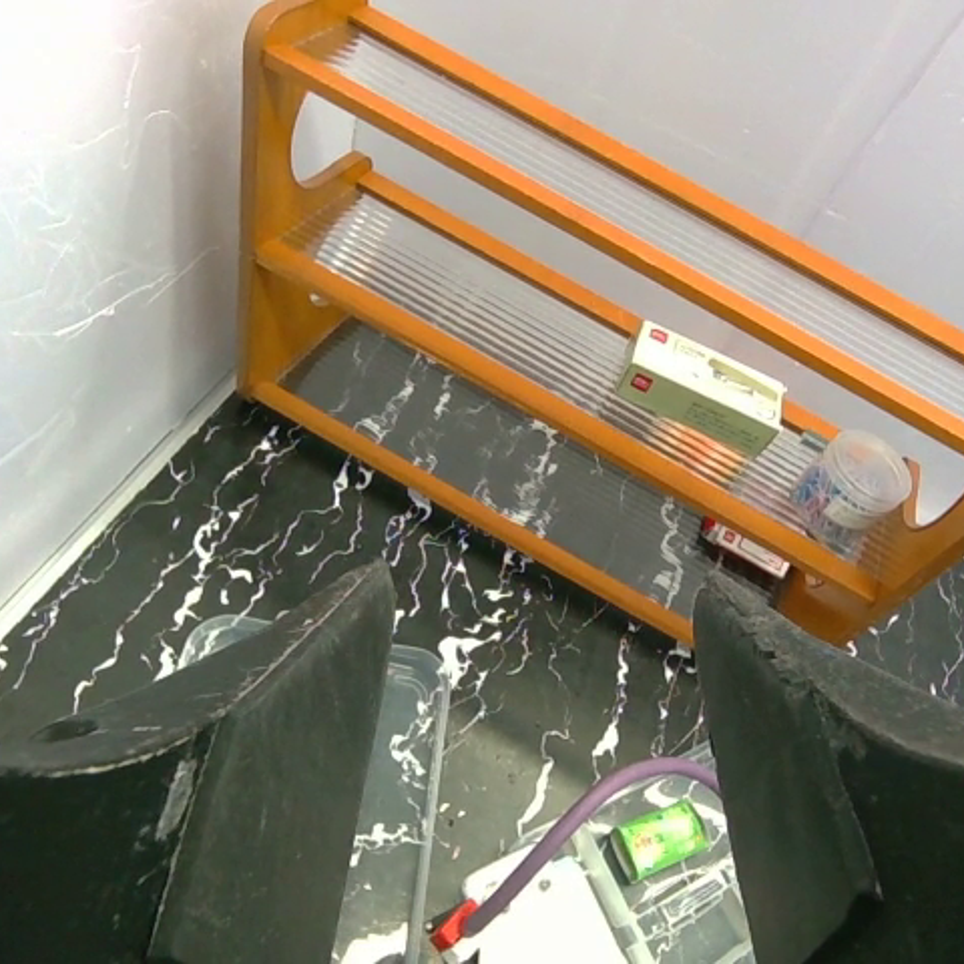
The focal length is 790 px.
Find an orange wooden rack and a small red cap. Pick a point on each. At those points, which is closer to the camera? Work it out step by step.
Orange wooden rack: at (348, 252), depth ≈ 57.2 cm
Small red cap: at (446, 934), depth ≈ 30.9 cm
Comparison: 30.9 < 57.2
Answer: small red cap
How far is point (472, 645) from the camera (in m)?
0.58
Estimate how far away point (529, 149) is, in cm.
47.3
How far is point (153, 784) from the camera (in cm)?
6.2
